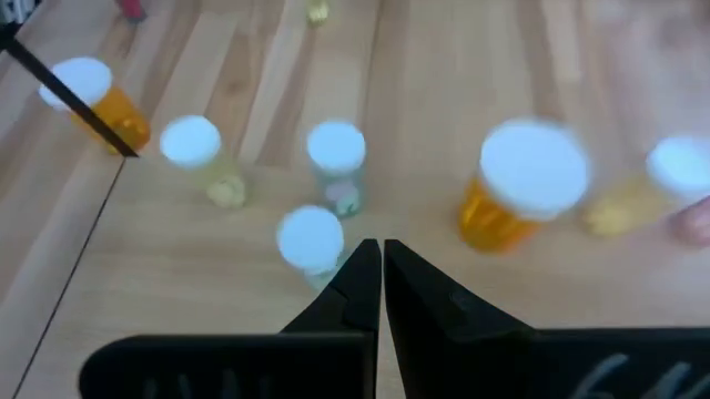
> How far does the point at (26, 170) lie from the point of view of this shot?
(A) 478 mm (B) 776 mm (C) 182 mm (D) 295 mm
(D) 295 mm
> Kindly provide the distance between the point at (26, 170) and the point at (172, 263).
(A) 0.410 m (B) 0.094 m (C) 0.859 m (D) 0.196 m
(D) 0.196 m
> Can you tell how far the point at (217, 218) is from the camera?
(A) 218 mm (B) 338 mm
(A) 218 mm
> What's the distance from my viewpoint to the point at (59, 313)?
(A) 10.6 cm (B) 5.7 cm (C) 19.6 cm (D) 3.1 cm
(C) 19.6 cm
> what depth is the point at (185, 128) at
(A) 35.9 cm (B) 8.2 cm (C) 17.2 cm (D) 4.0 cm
(C) 17.2 cm
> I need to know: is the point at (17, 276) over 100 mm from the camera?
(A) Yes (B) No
(A) Yes
